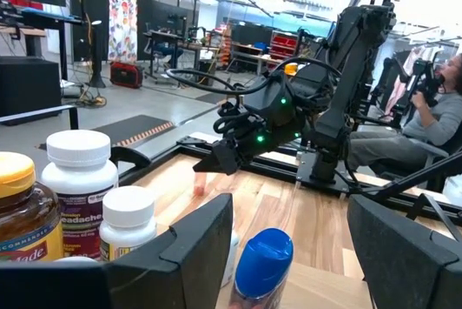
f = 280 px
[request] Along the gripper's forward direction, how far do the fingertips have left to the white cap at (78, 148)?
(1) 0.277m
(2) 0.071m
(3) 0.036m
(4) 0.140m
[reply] (4) 0.140m
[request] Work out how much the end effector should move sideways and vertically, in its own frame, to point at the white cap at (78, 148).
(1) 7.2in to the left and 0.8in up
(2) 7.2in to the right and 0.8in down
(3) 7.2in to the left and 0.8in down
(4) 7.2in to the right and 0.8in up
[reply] (3) 7.2in to the left and 0.8in down
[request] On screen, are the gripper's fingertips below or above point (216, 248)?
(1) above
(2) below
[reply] (1) above
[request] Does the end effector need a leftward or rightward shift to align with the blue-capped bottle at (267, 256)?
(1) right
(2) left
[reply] (2) left
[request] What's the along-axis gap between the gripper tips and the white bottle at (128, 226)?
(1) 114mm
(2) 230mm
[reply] (1) 114mm
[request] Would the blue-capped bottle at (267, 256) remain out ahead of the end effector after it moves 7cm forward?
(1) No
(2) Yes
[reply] (2) Yes
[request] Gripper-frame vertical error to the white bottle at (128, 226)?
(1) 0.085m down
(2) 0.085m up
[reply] (1) 0.085m down
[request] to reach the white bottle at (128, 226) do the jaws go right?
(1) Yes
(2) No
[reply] (2) No
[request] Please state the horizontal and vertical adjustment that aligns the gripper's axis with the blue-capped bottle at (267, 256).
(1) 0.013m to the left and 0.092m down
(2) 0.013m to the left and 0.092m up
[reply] (1) 0.013m to the left and 0.092m down
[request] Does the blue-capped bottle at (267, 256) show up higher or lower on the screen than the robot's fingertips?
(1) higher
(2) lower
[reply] (2) lower
